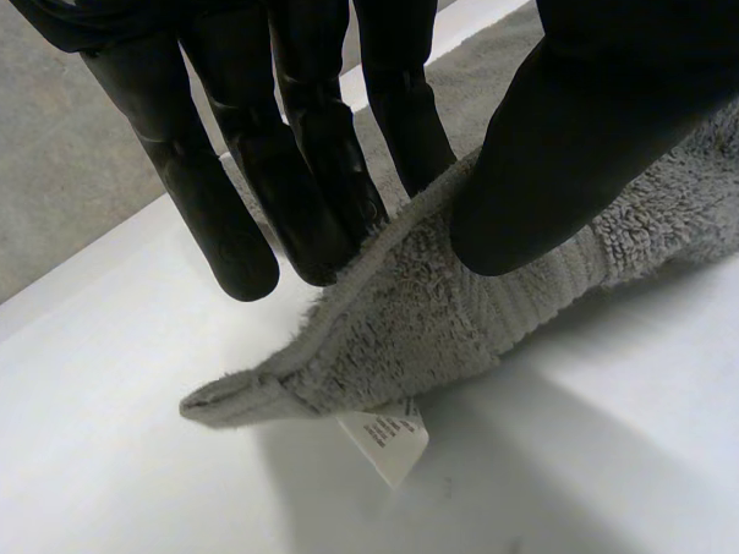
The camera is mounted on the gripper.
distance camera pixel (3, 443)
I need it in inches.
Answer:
The depth is 11.5 inches.
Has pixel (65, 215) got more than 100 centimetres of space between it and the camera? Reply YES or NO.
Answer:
NO.
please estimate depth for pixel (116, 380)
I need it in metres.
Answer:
0.281 metres, roughly.
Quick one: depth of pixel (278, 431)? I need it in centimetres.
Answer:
Its depth is about 18.4 centimetres.
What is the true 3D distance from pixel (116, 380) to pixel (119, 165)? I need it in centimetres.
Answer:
Straight line: 38.3 centimetres.
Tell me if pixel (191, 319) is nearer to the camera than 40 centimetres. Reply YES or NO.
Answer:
YES.
